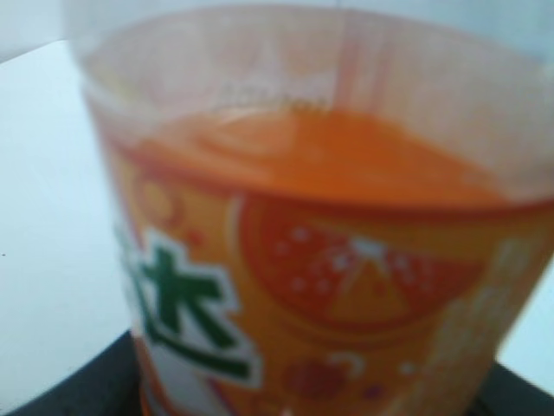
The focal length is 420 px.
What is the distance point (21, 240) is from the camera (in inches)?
10.55

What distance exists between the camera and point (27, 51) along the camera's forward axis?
56.9 centimetres

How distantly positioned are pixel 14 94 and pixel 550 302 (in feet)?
1.659

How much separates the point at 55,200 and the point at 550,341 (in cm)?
32.3

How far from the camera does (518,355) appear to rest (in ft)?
0.727

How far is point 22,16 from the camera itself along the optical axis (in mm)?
575

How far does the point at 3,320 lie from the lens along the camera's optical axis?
0.712ft

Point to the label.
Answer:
(329,295)

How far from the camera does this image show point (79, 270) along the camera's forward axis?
0.822 ft

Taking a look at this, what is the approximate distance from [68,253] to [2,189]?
0.094m

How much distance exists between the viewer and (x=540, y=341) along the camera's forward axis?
0.230 m

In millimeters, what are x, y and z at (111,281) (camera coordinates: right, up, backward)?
(-95, -50, -246)

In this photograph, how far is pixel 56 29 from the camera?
2.026 ft

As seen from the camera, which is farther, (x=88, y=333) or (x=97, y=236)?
(x=97, y=236)

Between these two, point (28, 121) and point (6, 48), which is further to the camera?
point (6, 48)

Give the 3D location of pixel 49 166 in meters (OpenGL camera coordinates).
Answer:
(-0.181, 0.021, -0.342)

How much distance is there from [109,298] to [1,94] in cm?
32.6

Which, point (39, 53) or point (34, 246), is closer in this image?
point (34, 246)
